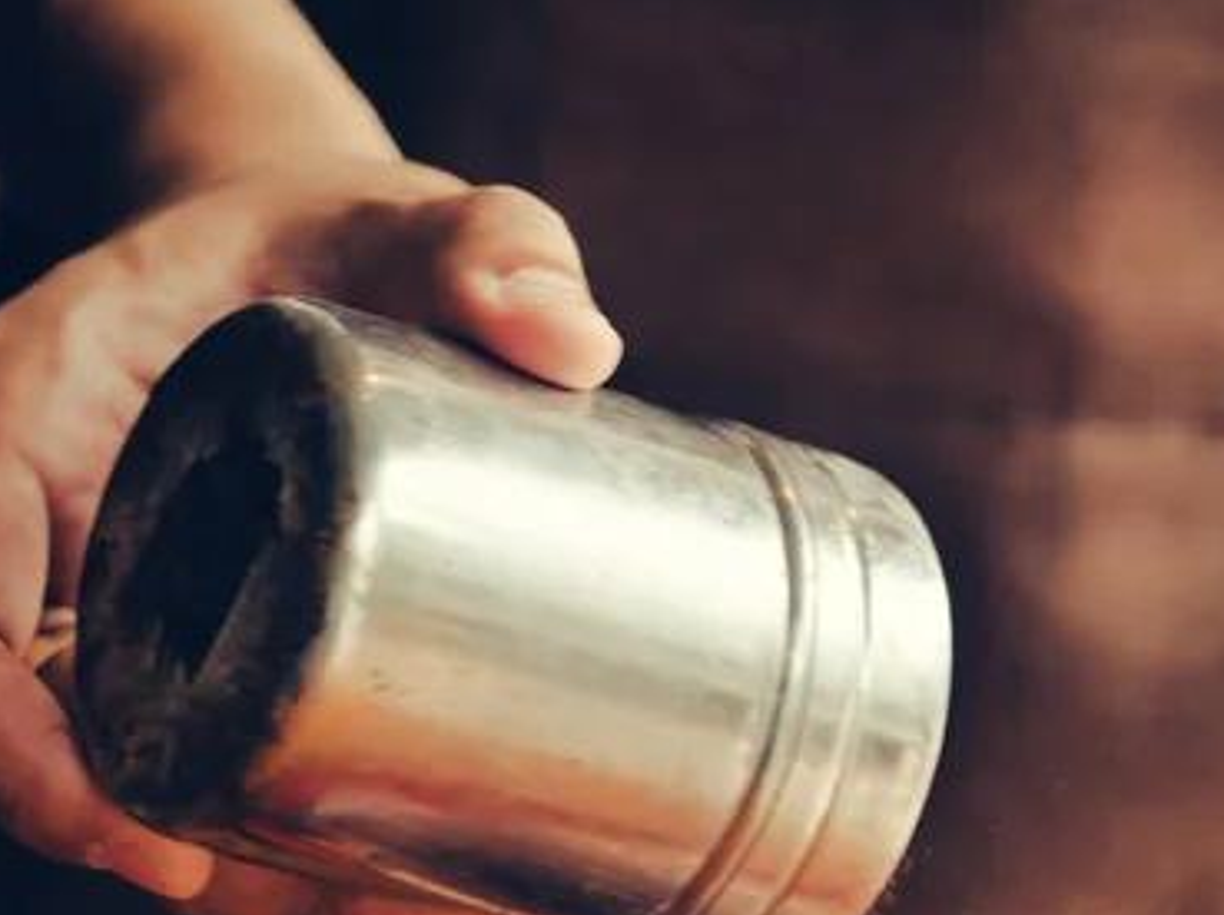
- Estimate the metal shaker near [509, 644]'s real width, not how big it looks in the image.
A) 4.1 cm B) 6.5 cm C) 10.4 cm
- B
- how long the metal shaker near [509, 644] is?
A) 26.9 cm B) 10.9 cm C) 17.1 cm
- B
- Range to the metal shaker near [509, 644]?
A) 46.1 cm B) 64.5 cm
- A
